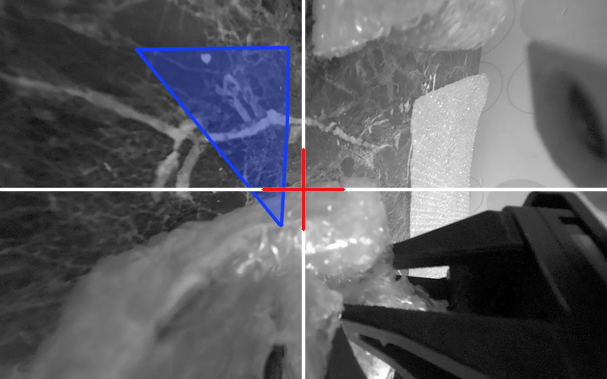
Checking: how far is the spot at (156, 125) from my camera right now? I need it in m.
Roughly 0.080 meters

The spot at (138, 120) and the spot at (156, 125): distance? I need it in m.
Roughly 0.006 meters

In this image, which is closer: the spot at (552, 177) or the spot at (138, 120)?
The spot at (138, 120)

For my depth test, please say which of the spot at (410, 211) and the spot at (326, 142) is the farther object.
The spot at (410, 211)

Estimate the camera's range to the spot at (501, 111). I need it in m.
Roughly 0.434 meters

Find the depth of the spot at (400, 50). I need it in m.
Roughly 0.191 meters

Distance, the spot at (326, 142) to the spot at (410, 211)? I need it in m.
Roughly 0.187 meters

